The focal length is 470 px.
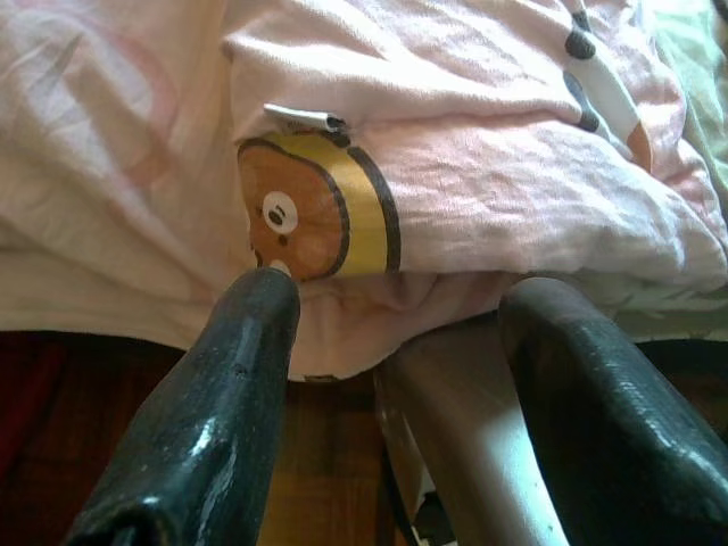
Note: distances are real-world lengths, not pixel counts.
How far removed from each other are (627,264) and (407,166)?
0.081 m

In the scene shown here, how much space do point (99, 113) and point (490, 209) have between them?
0.159 metres

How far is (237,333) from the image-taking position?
0.230 feet

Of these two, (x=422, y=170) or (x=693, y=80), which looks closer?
(x=422, y=170)

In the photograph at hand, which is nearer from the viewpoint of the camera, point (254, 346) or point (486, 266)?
point (254, 346)

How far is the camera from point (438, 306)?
0.199 meters

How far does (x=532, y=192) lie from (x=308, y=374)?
148mm

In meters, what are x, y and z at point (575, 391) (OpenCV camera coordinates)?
(0.032, 0.018, 0.069)

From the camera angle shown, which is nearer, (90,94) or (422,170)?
(422,170)

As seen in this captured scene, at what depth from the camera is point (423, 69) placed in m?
0.139

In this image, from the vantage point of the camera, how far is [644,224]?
150 millimetres

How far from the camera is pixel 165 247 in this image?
199 millimetres

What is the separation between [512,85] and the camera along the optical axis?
0.143 meters

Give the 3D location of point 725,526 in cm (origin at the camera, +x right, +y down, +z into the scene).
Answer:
(3.9, 2.7, 4.9)

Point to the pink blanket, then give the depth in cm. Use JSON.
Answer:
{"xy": [478, 170], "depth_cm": 14.0}

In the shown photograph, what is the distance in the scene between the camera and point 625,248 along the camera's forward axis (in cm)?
14.7

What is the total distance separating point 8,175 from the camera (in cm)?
19.0

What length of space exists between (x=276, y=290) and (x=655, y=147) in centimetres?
16.1
